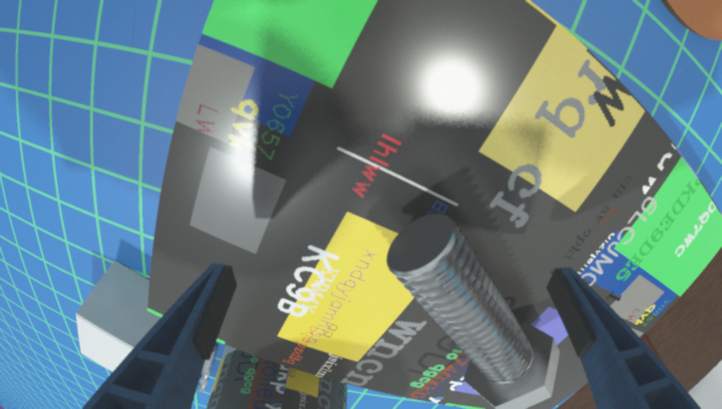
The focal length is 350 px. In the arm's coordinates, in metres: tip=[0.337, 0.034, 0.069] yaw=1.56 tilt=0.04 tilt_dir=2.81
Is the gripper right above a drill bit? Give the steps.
Drill bit: at (206, 371)
Spot straight below the gripper: (393, 232)
Gap right in the image ≈ -0.102 m
Gap up in the image ≈ -0.122 m
Image right, in the arm's axes = (cos(yaw), sin(yaw)) = (cos(1.56), sin(1.56)) = (0.011, 1.000)
Image up, in the arm's axes = (-sin(yaw), cos(yaw)) = (-1.000, 0.011)
Move = gap right * image right + gap up * image up = -0.102 * (0.011, 1.000) + (-0.122) * (-1.000, 0.011) = (0.121, -0.103) m
Goal = tip + move = (0.337, 0.034) + (0.121, -0.103) = (0.458, -0.069) m
Distance to move = sqrt(0.121^2 + (-0.103)^2) = 0.159 m
Lined up (within 0.02 m)? 0.159 >= 0.02, so no
